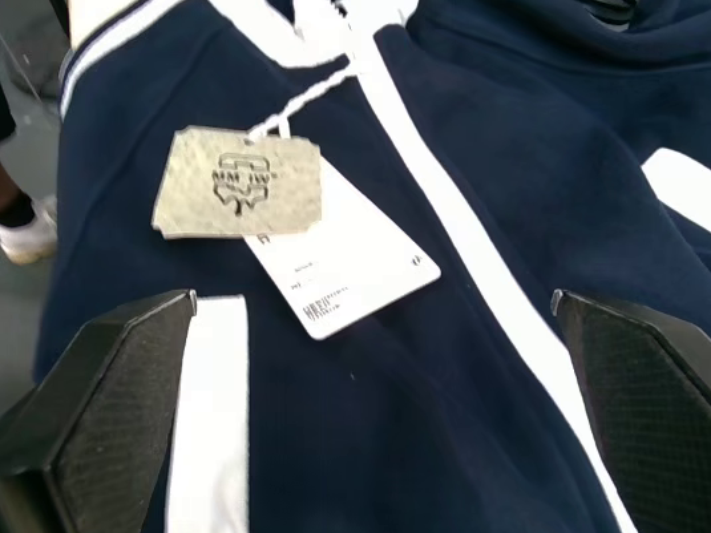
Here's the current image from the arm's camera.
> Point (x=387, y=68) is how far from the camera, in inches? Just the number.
10.6
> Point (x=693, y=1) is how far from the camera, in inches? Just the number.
11.0
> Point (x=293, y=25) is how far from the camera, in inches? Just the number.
11.7
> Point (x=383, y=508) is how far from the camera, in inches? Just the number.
6.3
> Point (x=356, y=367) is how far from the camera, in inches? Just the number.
7.2
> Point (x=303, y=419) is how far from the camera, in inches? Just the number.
6.8
